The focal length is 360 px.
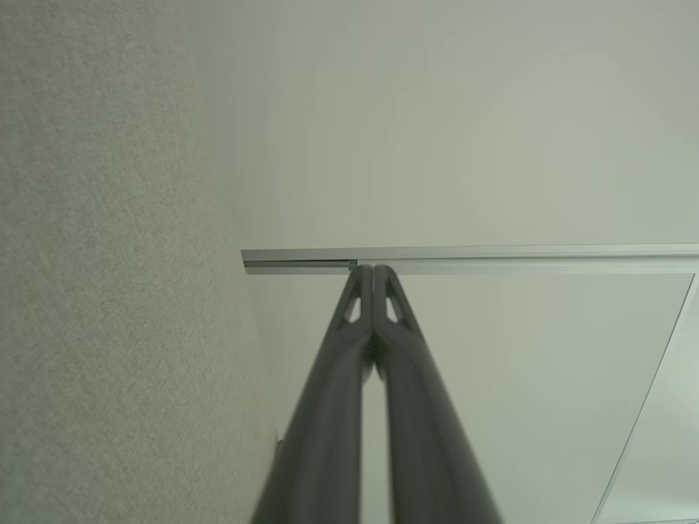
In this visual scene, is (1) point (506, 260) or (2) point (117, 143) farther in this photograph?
(1) point (506, 260)

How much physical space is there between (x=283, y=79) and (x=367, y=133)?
0.555ft

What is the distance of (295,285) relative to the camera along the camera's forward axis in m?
0.784

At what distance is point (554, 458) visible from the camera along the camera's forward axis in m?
0.960

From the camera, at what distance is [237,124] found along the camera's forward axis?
656 mm

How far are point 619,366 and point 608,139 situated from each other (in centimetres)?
54.2

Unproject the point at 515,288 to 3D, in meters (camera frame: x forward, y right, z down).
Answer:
(0.753, 0.361, 0.059)

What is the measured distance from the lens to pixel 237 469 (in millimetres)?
369

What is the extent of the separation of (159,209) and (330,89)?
0.456 m

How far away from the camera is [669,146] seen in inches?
23.31

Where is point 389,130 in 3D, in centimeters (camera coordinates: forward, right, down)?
(63.4, 7.2, -23.8)

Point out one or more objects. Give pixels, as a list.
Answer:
- metal rail (571,255)

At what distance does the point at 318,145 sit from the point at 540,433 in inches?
36.58

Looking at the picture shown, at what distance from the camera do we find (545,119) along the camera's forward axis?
59.9 centimetres

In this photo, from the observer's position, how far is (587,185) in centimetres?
64.1

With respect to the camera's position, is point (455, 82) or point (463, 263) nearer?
point (455, 82)

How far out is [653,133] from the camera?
1.928ft

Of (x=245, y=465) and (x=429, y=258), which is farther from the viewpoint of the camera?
(x=429, y=258)
